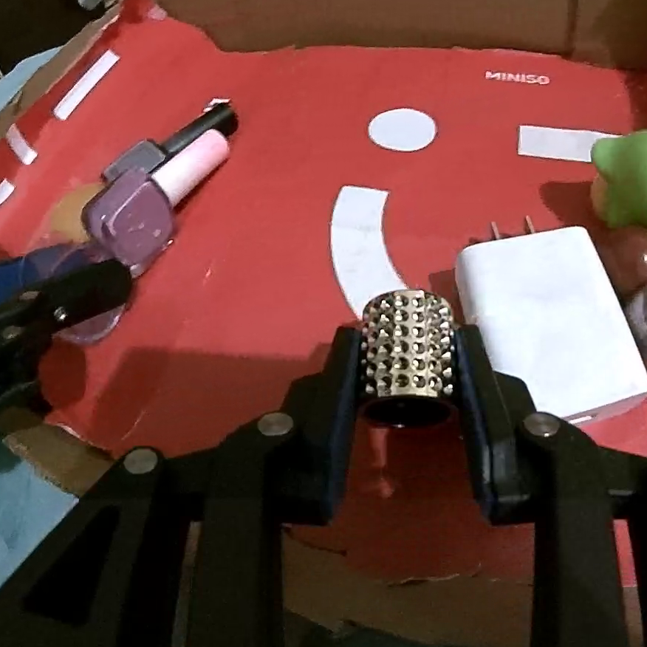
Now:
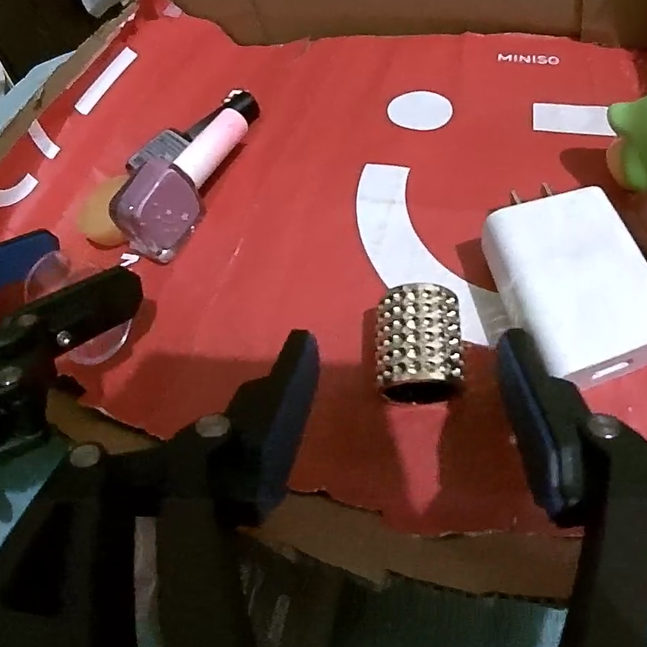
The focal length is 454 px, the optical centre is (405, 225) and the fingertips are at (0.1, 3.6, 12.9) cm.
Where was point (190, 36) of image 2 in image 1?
[173, 41]
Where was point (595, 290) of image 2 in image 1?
[564, 335]
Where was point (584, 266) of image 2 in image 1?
[556, 309]
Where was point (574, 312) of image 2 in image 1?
[541, 356]
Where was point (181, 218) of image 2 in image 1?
[153, 234]
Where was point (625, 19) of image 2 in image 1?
[619, 39]
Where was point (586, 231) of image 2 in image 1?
[562, 274]
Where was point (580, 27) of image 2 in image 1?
[572, 46]
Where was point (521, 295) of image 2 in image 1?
[488, 337]
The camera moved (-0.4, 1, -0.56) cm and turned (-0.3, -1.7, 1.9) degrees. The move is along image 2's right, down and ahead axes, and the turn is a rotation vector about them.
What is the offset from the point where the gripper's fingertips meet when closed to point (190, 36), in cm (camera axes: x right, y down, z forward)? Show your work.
In image 1: (173, 41)
Lens distortion: too large to triangulate
Depth: about 27.3 cm
Right of the camera: about -15.1 cm
Down from the camera: about -13.3 cm
Offset = (right, down, depth) - fingertips = (-15.1, -13.3, 27.3) - (0.1, 3.6, 12.9) = (-15.2, -16.9, 14.4) cm
Would closing now pinch that exact spot? no
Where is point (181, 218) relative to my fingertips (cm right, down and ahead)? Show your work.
In image 1: (153, 234)
Lens distortion: too large to triangulate
Depth: about 17.8 cm
Right of the camera: about -9.6 cm
Down from the camera: about -0.3 cm
Offset = (right, down, depth) - fingertips = (-9.6, -0.3, 17.8) - (0.1, 3.6, 12.9) = (-9.7, -3.9, 4.9) cm
Would closing now pinch that exact spot? no
